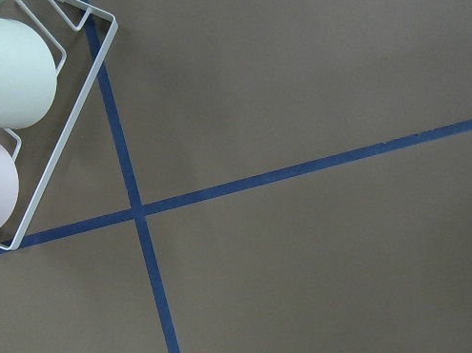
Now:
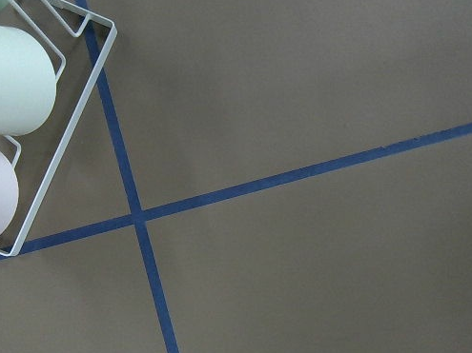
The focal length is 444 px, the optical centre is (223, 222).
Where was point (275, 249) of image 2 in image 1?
[275, 245]
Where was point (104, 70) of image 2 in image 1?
[104, 65]
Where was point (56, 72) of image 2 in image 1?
[57, 66]
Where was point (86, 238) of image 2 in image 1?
[86, 232]
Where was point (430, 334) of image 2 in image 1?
[429, 330]
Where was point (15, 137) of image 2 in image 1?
[15, 130]
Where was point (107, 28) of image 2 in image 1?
[107, 22]
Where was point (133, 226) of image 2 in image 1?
[133, 221]
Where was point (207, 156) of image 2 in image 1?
[207, 151]
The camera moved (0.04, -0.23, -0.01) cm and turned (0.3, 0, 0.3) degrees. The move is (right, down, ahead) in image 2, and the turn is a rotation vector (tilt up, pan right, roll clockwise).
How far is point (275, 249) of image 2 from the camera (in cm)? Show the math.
Same point in image 1: (275, 245)
Lens distortion: small
With the camera's turn undone = (275, 245) rotated by (-0.3, 0, -0.3) degrees = (275, 247)
Shift in y = 247 - 249 = -2 px, too small to triangulate
Depth by eye ≈ 39.7 cm
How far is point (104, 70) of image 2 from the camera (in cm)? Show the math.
Same point in image 1: (104, 65)
Lens distortion: small
With the camera's turn undone = (104, 65) rotated by (-0.3, 0, -0.3) degrees = (103, 68)
Shift in y = 68 - 70 = -2 px, too small to triangulate
Depth by eye ≈ 40.2 cm
